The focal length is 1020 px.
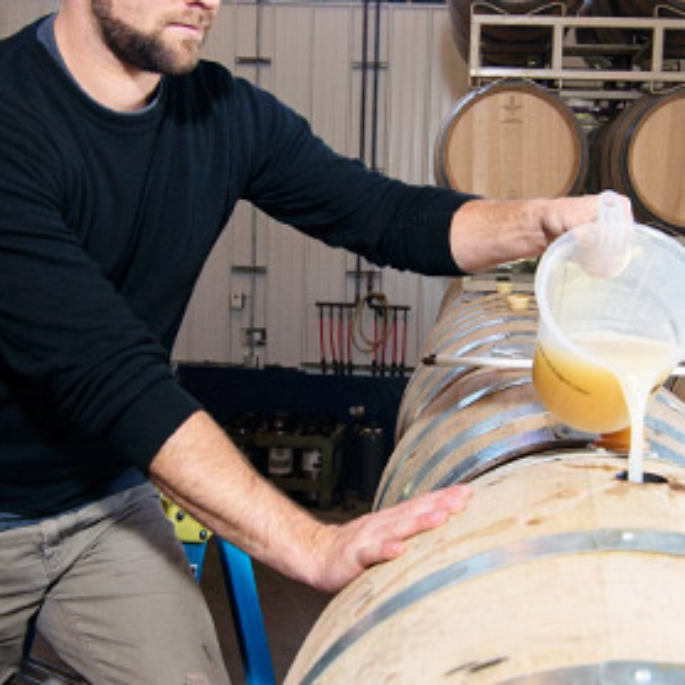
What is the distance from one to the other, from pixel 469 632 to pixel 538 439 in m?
0.54

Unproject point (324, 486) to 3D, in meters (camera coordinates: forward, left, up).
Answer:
(6.87, 0.10, -0.97)

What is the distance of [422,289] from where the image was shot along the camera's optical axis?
782 cm

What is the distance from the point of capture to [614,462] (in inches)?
46.7

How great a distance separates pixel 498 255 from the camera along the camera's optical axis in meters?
1.95

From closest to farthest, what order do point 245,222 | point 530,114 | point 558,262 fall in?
point 558,262 → point 530,114 → point 245,222

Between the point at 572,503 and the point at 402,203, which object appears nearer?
the point at 572,503

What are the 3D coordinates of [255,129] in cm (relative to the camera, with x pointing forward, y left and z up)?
(208, 17, 43)

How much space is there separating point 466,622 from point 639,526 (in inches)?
8.1

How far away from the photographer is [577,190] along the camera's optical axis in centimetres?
441

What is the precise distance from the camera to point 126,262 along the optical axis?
1883 millimetres

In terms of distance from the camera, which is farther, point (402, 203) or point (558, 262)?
point (402, 203)

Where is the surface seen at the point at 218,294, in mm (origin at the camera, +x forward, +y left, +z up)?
(8059, 932, 369)

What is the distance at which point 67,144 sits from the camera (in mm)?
1708

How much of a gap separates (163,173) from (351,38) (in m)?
6.41

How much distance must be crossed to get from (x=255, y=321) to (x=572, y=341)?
6849 mm

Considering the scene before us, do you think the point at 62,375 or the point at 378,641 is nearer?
the point at 378,641

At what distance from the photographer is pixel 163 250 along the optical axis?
75.2 inches

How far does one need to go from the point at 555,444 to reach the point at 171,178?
0.92 m

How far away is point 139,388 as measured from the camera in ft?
4.72

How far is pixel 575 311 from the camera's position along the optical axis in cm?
148

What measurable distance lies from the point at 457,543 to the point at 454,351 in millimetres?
1327

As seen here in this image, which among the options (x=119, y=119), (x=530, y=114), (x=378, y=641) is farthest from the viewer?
(x=530, y=114)
